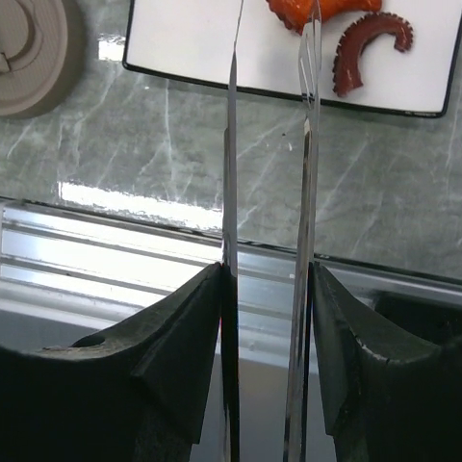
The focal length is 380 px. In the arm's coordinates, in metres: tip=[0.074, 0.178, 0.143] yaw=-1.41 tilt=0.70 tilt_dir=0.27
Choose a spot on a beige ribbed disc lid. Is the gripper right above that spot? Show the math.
Beige ribbed disc lid: pixel (25, 45)
Spot straight below the gripper: (291, 220)
Error right in the picture ≈ -0.183 m
Error up in the picture ≈ 0.122 m
Picture right, in the arm's axes = (cos(yaw), sin(yaw)) = (cos(-1.41), sin(-1.41)) = (0.160, -0.987)
Picture up, in the arm's axes = (-sin(yaw), cos(yaw)) = (0.987, 0.160)
Move = error right × picture right + error up × picture up = -0.183 × (0.160, -0.987) + 0.122 × (0.987, 0.160) = (0.091, 0.200) m
Target = tip + move = (0.074, 0.178) + (0.091, 0.200) = (0.165, 0.378) m
Length of the move = √(0.091² + 0.200²) = 0.220 m
Lined up (within 0.02 m)? 0.220 ≥ 0.02, so no
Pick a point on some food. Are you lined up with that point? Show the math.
Food: pixel (375, 24)
Spot straight below the gripper: (291, 220)
Error right in the picture ≈ 0.053 m
Error up in the picture ≈ 0.128 m
Picture right, in the arm's axes = (cos(yaw), sin(yaw)) = (cos(-1.41), sin(-1.41)) = (0.160, -0.987)
Picture up, in the arm's axes = (-sin(yaw), cos(yaw)) = (0.987, 0.160)
Move = error right × picture right + error up × picture up = 0.053 × (0.160, -0.987) + 0.128 × (0.987, 0.160) = (0.135, -0.032) m
Target = tip + move = (0.074, 0.178) + (0.135, -0.032) = (0.209, 0.146) m
Length of the move = √(0.135² + (-0.032)²) = 0.139 m
Lined up (within 0.02 m)? 0.139 ≥ 0.02, so no
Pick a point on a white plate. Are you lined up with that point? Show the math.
White plate: pixel (179, 38)
Spot straight below the gripper: (291, 220)
Error right in the picture ≈ -0.073 m
Error up in the picture ≈ 0.123 m
Picture right, in the arm's axes = (cos(yaw), sin(yaw)) = (cos(-1.41), sin(-1.41)) = (0.160, -0.987)
Picture up, in the arm's axes = (-sin(yaw), cos(yaw)) = (0.987, 0.160)
Move = error right × picture right + error up × picture up = -0.073 × (0.160, -0.987) + 0.123 × (0.987, 0.160) = (0.110, 0.092) m
Target = tip + move = (0.074, 0.178) + (0.110, 0.092) = (0.184, 0.270) m
Length of the move = √(0.110² + 0.092²) = 0.143 m
Lined up (within 0.02 m)? 0.143 ≥ 0.02, so no
